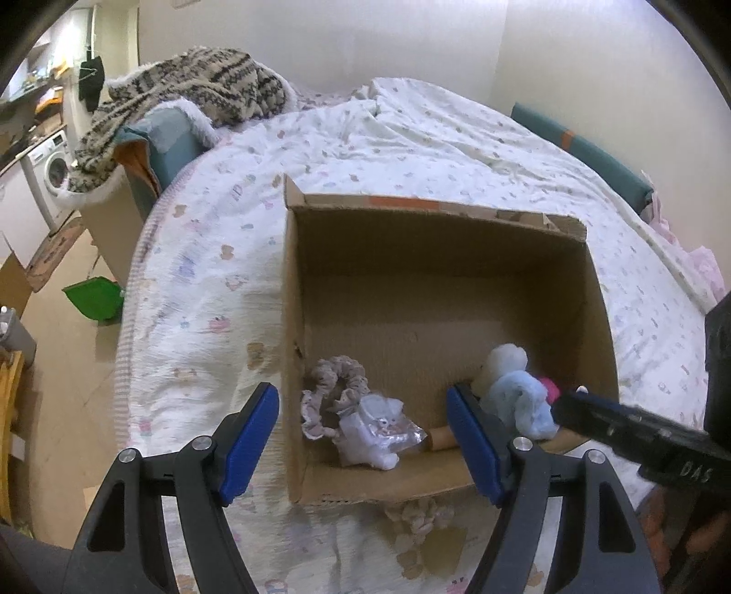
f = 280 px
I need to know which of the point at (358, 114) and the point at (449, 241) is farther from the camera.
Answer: point at (358, 114)
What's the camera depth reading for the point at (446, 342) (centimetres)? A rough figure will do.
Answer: 27
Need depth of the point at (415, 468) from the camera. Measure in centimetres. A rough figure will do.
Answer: 19
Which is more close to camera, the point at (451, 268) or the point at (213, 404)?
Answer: point at (213, 404)
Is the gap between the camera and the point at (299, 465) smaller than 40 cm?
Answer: yes
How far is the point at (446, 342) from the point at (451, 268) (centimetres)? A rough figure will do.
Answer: 7
